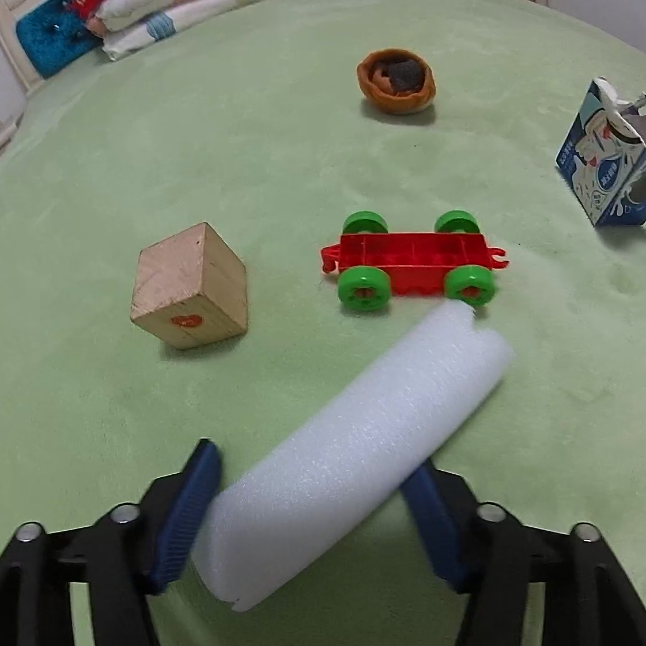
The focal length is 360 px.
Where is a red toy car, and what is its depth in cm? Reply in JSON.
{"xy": [414, 264], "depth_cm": 12.7}
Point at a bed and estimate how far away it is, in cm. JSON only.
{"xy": [596, 422], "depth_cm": 10.0}
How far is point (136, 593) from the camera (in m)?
0.05
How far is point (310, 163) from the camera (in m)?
0.19
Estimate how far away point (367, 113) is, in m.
0.21
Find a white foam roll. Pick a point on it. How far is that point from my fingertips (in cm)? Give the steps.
Where the fingertips would meet: pixel (309, 450), depth ≈ 13.1 cm
White foam roll: pixel (359, 445), depth ≈ 9.4 cm
Forward = object depth − fingertip depth = 9.4 − 13.1 = -3.7 cm
Right of the fingertips ≈ 1.4 cm
Down from the fingertips ≈ -1.1 cm
Straight-line distance = √(forward² + right² + down²) = √((-3.7)² + 1.4² + (-1.1)²) = 4.1 cm
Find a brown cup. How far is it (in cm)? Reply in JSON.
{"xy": [397, 82], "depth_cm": 18.7}
